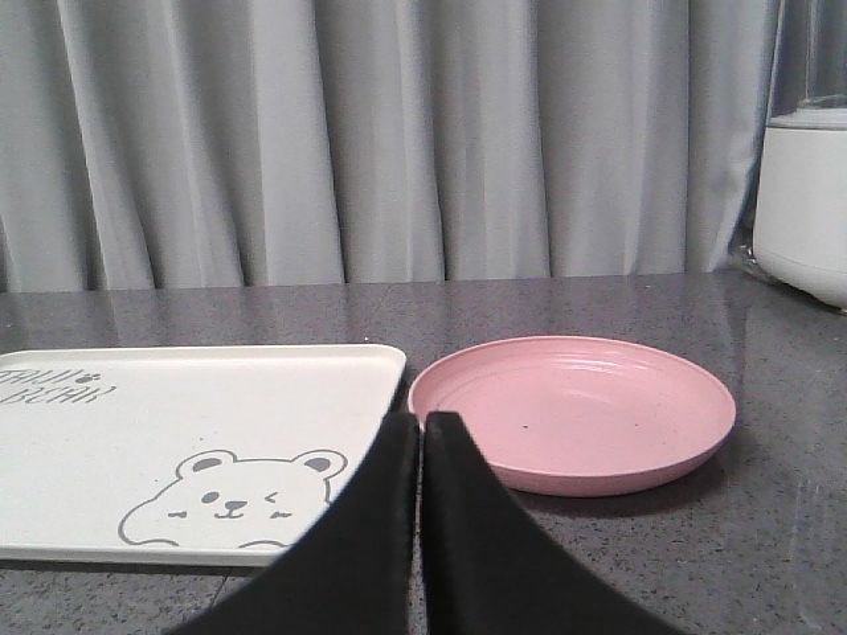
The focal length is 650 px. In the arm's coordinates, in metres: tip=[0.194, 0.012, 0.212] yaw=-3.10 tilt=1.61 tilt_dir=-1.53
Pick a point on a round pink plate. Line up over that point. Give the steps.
Round pink plate: pixel (569, 416)
Where the gripper would land: below the picture
Gap right in the picture ≈ 0.091 m
Gap up in the picture ≈ 0.280 m
Picture right, in the arm's axes = (cos(yaw), sin(yaw)) = (cos(-3.10), sin(-3.10)) = (-0.999, -0.042)
Picture up, in the arm's axes = (-sin(yaw), cos(yaw)) = (0.042, -0.999)
Move = gap right × picture right + gap up × picture up = 0.091 × (-0.999, -0.042) + 0.280 × (0.042, -0.999) = (-0.079, -0.284) m
Goal = tip + move = (0.194, 0.012) + (-0.079, -0.284) = (0.115, -0.272) m
Distance to move = √((-0.079)² + (-0.284)²) = 0.295 m
Lined up before moving (within 0.02 m)? 0.295 ≥ 0.02, so no
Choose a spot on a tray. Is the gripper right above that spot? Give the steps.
Tray: pixel (146, 455)
Where the gripper would land: below the picture
Gap right in the picture ≈ -0.185 m
Gap up in the picture ≈ 0.267 m
Picture right, in the arm's axes = (cos(yaw), sin(yaw)) = (cos(-3.10), sin(-3.10)) = (-0.999, -0.042)
Picture up, in the arm's axes = (-sin(yaw), cos(yaw)) = (0.042, -0.999)
Move = gap right × picture right + gap up × picture up = -0.185 × (-0.999, -0.042) + 0.267 × (0.042, -0.999) = (0.196, -0.259) m
Goal = tip + move = (0.194, 0.012) + (0.196, -0.259) = (0.390, -0.247) m
Distance to move = √(0.196² + (-0.259)²) = 0.325 m
Lined up (within 0.02 m)? 0.325 ≥ 0.02, so no
